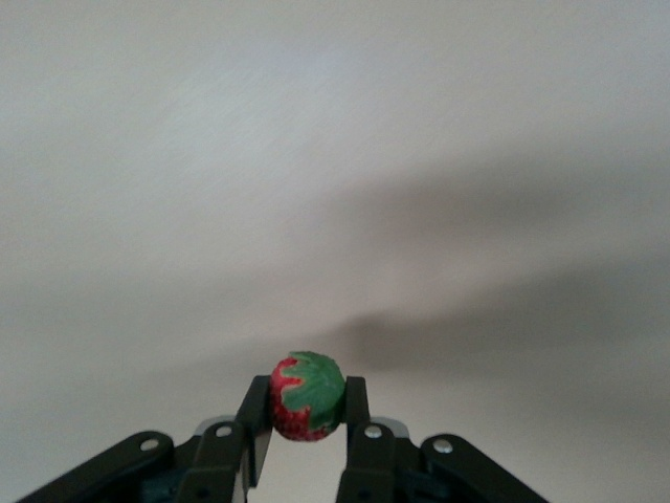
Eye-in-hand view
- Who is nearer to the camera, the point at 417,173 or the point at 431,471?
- the point at 431,471
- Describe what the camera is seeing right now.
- Two black gripper fingers are holding a red and green strawberry-like object in front of a plain greyish surface with soft shadows.
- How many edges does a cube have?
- A cube has 12 edges.
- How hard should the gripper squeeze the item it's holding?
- Gently, just enough not to drop it.
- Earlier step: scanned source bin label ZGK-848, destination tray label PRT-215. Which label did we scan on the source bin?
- ZGK-848
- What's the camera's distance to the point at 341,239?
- ~19.3cm
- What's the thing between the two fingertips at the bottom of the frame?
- It's a strawberry, possibly a fake one, red with a green leafy top.
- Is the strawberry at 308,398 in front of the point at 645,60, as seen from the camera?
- yes
